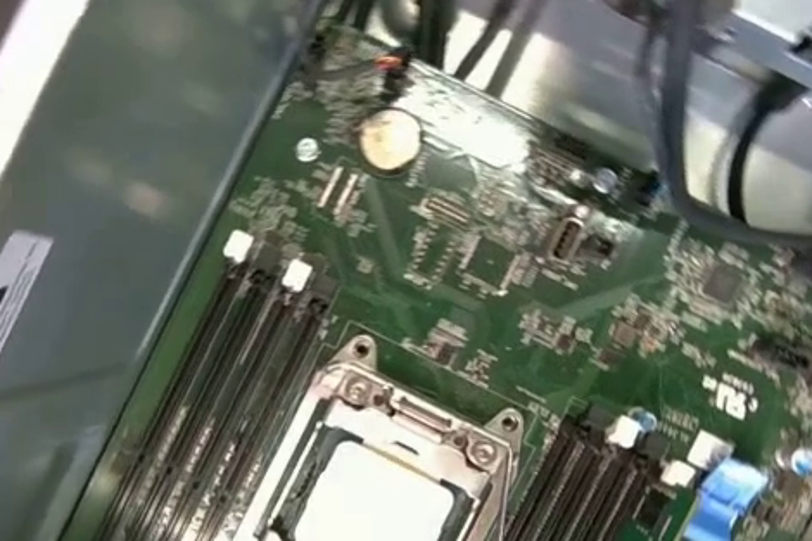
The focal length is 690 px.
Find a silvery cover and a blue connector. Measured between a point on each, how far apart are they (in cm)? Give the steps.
Silvery cover: pixel (436, 419), depth ≈ 22.5 cm
Blue connector: pixel (724, 502), depth ≈ 22.8 cm
Gap in the image plane ≈ 10.2 cm
Depth gap = 22.8 - 22.5 = 0.3 cm
Straight-line distance = sqrt(gap in the image plane^2 + depth gap^2) = sqrt(10.2^2 + 0.3^2) = 10.2 cm
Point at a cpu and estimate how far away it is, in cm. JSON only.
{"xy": [372, 512], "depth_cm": 22.3}
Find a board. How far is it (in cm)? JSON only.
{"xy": [482, 277], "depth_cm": 23.1}
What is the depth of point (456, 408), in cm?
23.2
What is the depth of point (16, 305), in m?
0.128
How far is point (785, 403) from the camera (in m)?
0.231
